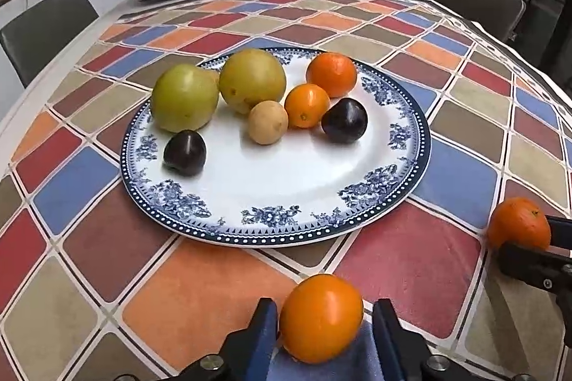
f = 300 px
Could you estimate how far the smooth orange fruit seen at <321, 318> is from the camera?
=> 10.9 centimetres
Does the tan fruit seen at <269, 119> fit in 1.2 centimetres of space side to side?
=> no
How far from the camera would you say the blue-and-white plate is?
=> 17.0 centimetres
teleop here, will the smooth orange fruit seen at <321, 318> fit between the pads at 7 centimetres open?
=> yes
